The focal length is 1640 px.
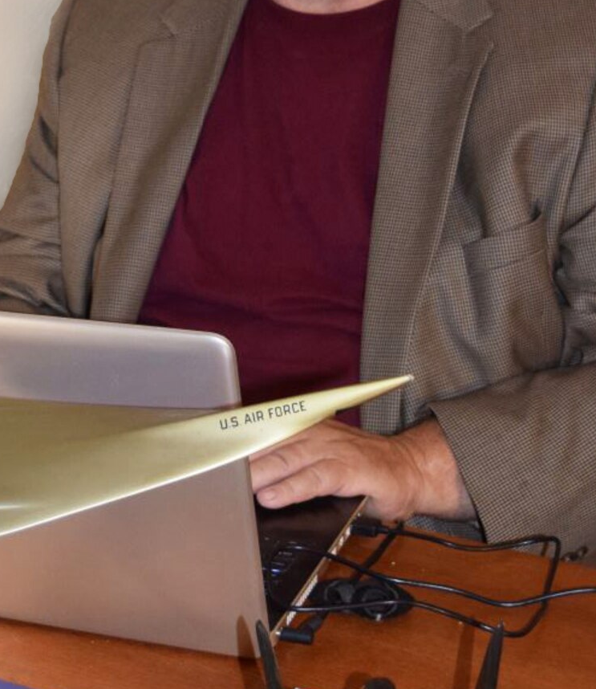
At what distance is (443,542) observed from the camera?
127cm

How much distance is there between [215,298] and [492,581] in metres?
0.59

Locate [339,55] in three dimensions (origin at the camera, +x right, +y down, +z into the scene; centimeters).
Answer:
(4, -31, 174)

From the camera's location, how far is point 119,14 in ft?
5.98

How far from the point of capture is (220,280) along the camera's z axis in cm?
171

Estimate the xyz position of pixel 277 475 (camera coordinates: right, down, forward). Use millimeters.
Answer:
(-15, 98, 1224)

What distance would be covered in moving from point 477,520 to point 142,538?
0.46 metres

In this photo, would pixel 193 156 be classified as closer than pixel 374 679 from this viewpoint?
No

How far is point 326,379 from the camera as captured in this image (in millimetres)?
1655

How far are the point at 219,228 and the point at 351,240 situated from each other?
147mm

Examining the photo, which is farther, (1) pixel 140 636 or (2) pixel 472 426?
(2) pixel 472 426

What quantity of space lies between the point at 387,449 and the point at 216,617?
0.32 m

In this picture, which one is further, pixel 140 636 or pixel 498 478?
pixel 498 478

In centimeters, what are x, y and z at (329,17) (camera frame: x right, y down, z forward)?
(3, -35, 176)

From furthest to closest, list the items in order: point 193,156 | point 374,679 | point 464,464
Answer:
point 193,156
point 464,464
point 374,679

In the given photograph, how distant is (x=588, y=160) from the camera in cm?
156

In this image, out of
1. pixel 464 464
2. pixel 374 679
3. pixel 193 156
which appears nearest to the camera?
pixel 374 679

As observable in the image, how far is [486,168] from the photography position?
1.58 metres

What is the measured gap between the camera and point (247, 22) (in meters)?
1.80

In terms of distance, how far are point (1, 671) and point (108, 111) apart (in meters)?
0.83

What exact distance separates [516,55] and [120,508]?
79 cm

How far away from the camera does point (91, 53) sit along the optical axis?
5.91ft

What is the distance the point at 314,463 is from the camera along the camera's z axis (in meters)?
1.26
